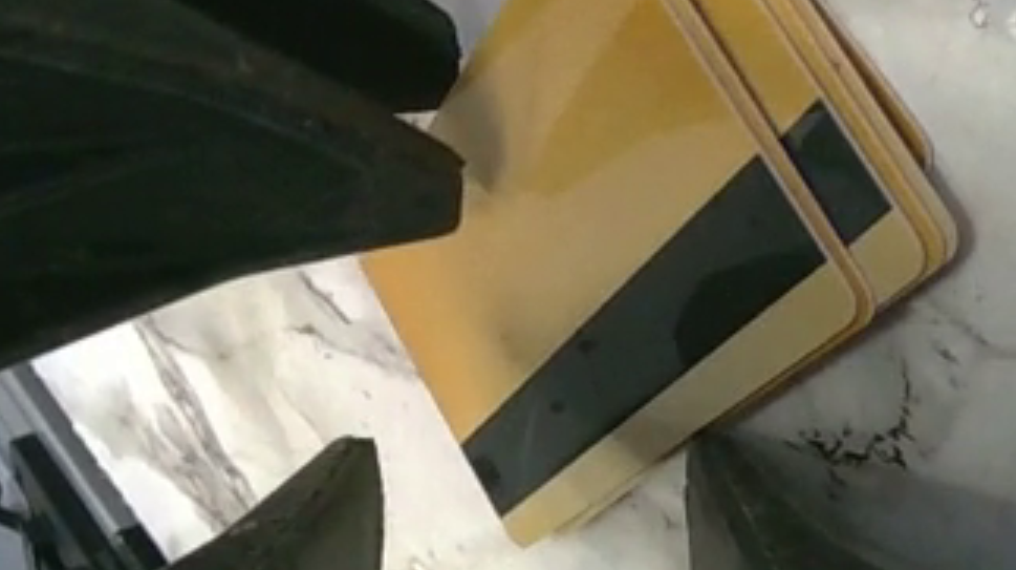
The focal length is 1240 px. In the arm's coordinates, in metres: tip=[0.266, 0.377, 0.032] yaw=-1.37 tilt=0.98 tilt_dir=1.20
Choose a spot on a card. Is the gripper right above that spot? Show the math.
Card: pixel (633, 275)
Spot straight below the gripper: (616, 425)
Offset right in the image: about 0.005 m
Offset up in the image: about 0.023 m
Image right, in the arm's axes = (cos(yaw), sin(yaw)) = (cos(-1.37), sin(-1.37)) = (0.199, -0.980)
Image up, in the arm's axes = (-sin(yaw), cos(yaw)) = (0.980, 0.199)
Move = offset right * image right + offset up * image up = 0.005 * (0.199, -0.980) + 0.023 * (0.980, 0.199) = (0.024, 0.000) m
New position = tip + move = (0.266, 0.377) + (0.024, 0.000) = (0.290, 0.377) m
Length of the move = sqrt(0.024^2 + 0.000^2) = 0.024 m
Lined up (within 0.02 m)? 0.024 >= 0.02, so no
